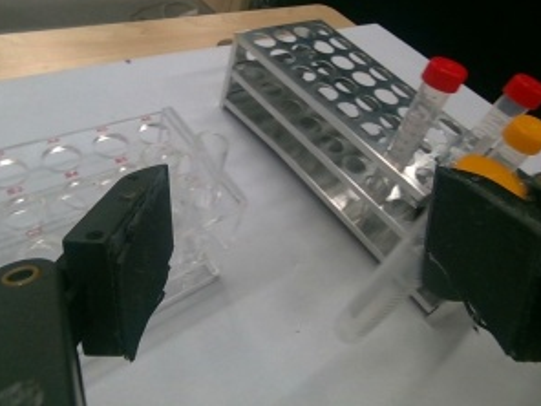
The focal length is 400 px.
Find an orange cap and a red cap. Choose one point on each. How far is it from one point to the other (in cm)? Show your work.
Orange cap: at (527, 134), depth ~ 20.2 cm
Red cap: at (443, 75), depth ~ 20.8 cm
Offset in the image plane ~ 5.2 cm
Depth offset = 20.8 - 20.2 = 0.6 cm
Total distance = sqrt(offset in the image plane**2 + depth offset**2) = sqrt(5.2**2 + 0.6**2) = 5.2 cm
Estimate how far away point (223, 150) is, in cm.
16.6
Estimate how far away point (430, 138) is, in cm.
27.5
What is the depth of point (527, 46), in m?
0.864
